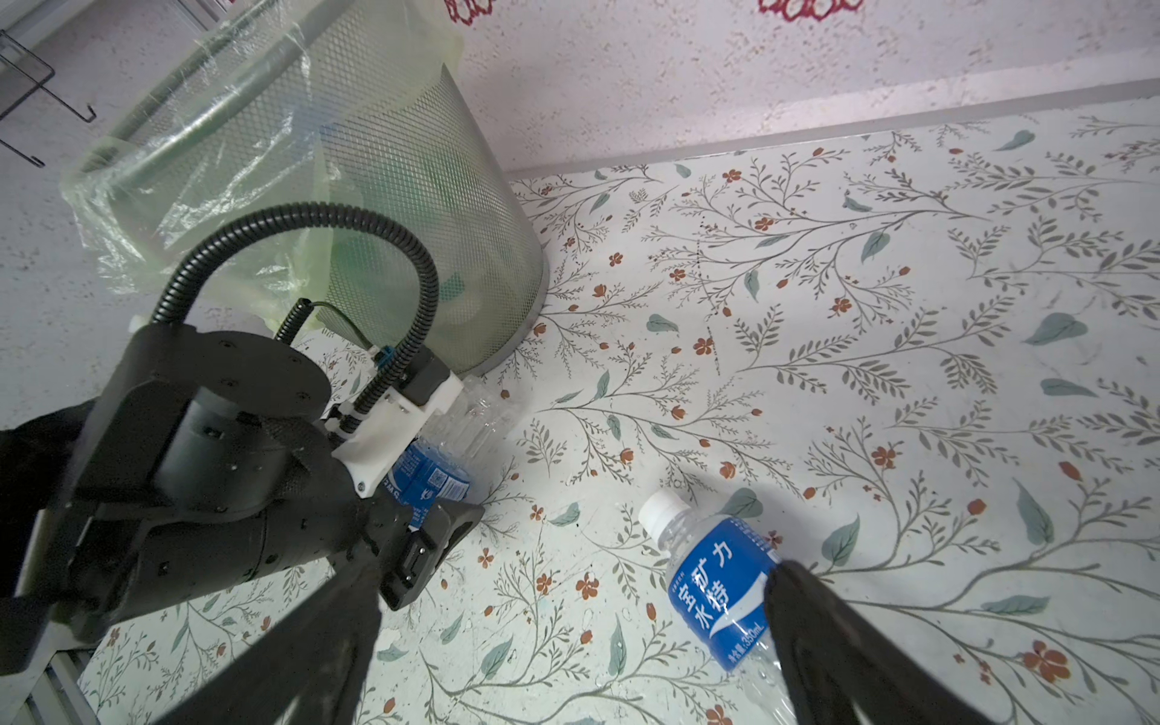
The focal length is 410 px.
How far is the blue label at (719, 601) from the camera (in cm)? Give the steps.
Actual size ≈ 5.9 cm
Opposite edges: (692, 629), (771, 550)
Apparent size = √((771 − 692)² + (629 − 550)²) = 112 px
Distance = focal length × actual size ÷ apparent size = 410 × 5.9 ÷ 112 = 21.6 cm
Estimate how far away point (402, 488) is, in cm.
28.8
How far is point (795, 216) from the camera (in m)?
0.380
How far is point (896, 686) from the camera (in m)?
0.061
